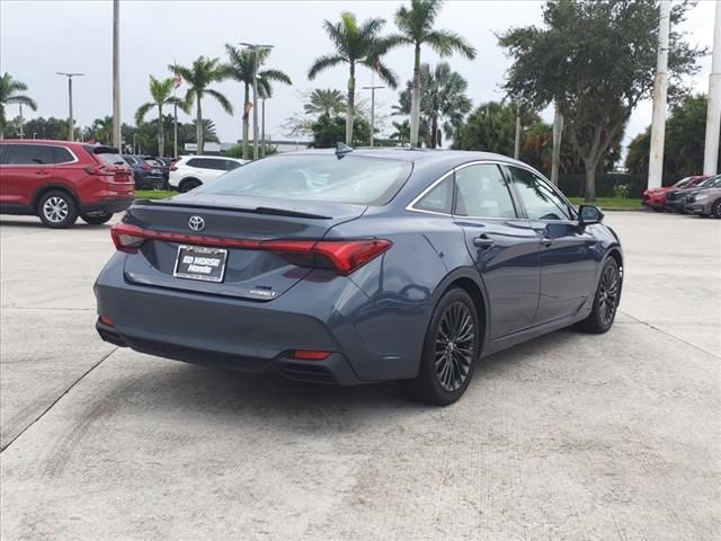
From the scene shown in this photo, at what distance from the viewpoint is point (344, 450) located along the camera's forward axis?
405 centimetres

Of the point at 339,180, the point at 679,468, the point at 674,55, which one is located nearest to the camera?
the point at 679,468

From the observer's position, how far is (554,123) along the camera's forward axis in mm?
42188

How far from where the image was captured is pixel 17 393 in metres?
4.94

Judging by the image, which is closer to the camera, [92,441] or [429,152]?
[92,441]

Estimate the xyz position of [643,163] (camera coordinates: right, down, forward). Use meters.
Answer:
(16.45, -6.18, 47.69)

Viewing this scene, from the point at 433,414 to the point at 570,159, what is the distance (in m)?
49.7

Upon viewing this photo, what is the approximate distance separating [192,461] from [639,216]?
26.0m

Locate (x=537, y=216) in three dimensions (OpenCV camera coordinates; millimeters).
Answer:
(1268, -382, 5867)

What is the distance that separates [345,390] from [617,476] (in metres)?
1.79

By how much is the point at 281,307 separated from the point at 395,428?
0.96 meters

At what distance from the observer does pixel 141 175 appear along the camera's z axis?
3412cm

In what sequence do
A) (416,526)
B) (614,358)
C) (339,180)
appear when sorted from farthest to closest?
(614,358) → (339,180) → (416,526)

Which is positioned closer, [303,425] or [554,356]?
[303,425]

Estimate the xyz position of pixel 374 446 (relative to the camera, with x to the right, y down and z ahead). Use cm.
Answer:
(7, 88, 411)

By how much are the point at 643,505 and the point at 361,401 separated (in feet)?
5.92

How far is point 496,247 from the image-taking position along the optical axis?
505 cm

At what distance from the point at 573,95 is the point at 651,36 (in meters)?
4.49

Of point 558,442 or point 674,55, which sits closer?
point 558,442

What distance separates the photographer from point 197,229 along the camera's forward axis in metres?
4.27

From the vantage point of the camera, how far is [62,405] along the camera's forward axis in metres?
4.74

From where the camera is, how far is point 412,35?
1703 inches

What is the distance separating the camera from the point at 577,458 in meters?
4.01
